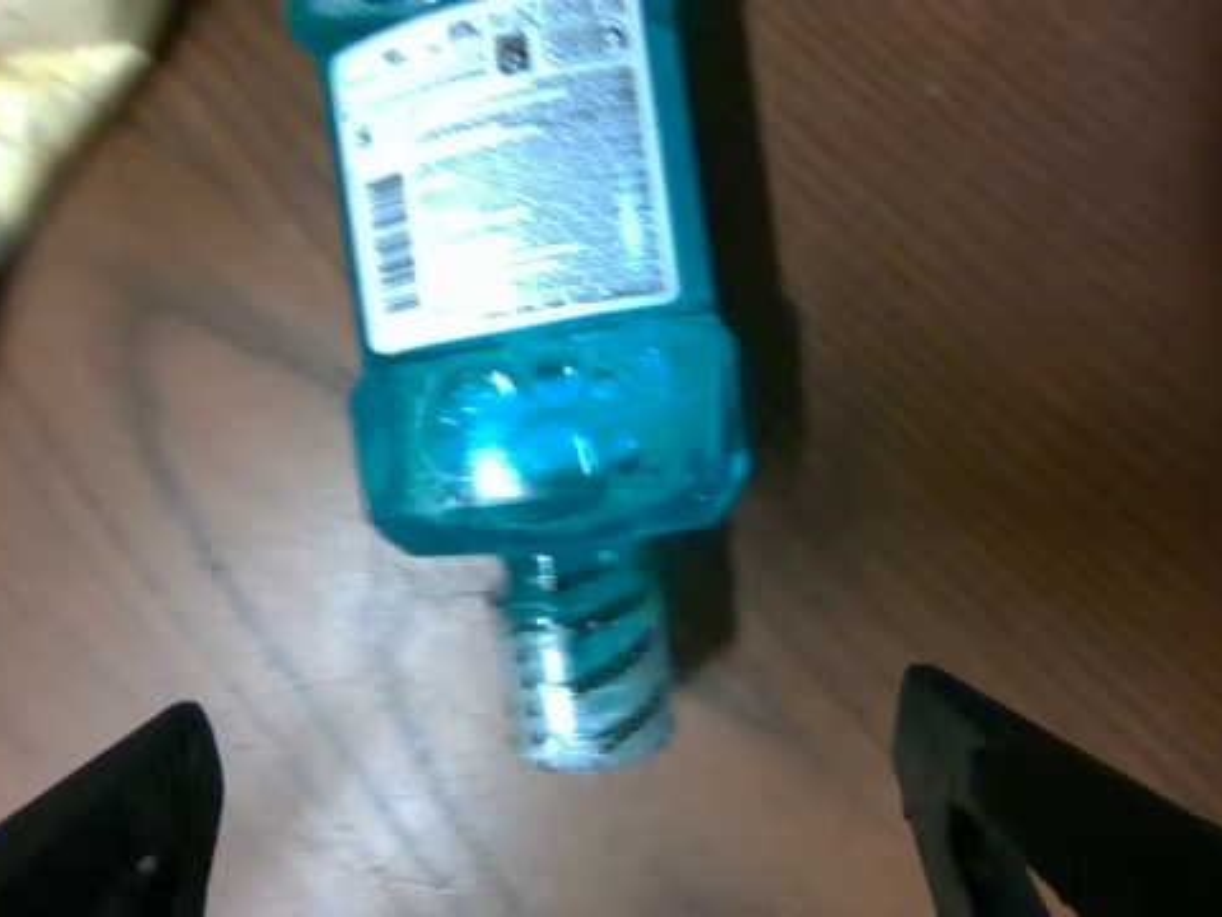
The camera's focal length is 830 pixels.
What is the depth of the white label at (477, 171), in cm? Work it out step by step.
Physical size ~ 5.2 cm
Endpoints: (347, 190), (659, 145)
Size in pixels = sqrt((659 - 347)**2 + (190 - 145)**2) = 315 px
Depth = focal length * physical size / size in pixels = 830 * 5.2 / 315 = 13.7 cm
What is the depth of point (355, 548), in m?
0.190
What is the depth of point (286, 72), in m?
0.187
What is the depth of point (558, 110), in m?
0.127
